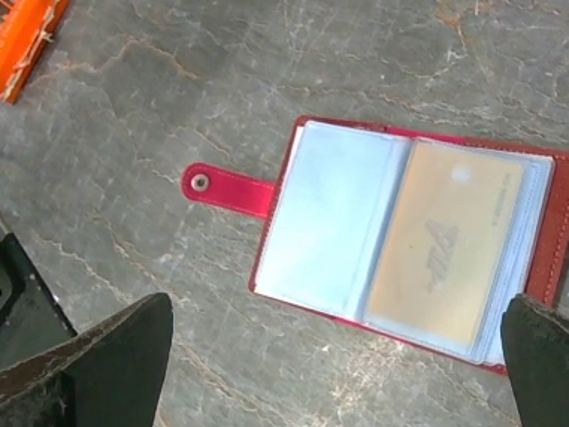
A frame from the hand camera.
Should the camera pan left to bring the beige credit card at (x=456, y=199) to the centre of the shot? no
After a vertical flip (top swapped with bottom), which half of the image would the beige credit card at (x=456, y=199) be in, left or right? right
